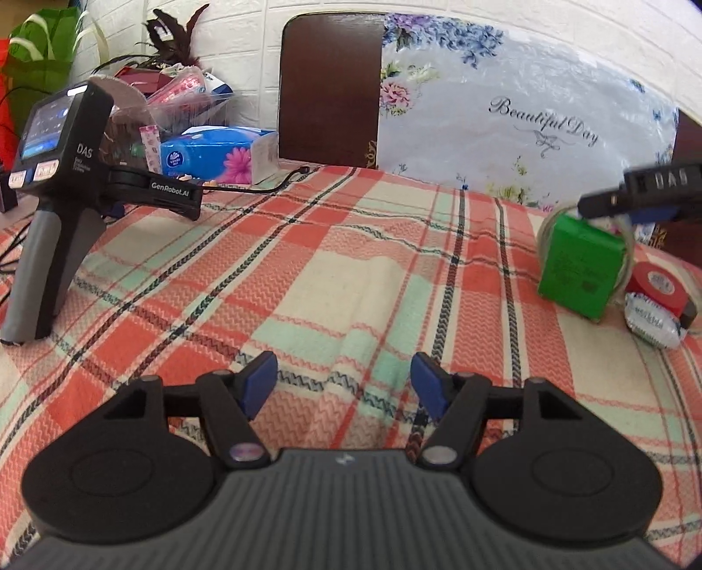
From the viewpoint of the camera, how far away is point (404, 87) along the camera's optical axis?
38.1 cm

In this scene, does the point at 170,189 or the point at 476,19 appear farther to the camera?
the point at 476,19

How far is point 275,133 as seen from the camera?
38.7 centimetres

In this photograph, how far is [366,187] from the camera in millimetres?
379

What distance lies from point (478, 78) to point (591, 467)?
1.462ft

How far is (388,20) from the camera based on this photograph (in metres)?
0.341

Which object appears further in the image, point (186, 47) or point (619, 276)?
point (186, 47)

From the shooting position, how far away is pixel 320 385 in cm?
14.8

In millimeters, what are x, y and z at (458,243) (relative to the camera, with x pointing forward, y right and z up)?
(275, 102, 35)

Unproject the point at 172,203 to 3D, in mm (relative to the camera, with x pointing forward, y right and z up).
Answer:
(222, -129, 60)

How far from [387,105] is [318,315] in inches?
13.68

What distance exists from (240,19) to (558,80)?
505 millimetres

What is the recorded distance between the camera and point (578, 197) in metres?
0.368

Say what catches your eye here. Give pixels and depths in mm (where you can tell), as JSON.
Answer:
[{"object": "green box", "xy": [579, 272], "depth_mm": 193}, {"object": "wrapped floral board", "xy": [527, 114], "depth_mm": 343}, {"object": "silver foil packet", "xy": [654, 322]}, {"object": "red tape roll", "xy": [658, 285]}, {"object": "blue tissue pack", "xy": [211, 158], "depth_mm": 340}, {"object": "plaid tablecloth", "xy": [334, 263], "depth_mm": 235}]

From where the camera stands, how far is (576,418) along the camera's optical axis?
0.064 metres

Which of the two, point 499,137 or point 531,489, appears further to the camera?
point 499,137

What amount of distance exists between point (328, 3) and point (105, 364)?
20.66 inches

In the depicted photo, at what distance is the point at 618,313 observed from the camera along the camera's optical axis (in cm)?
20.3
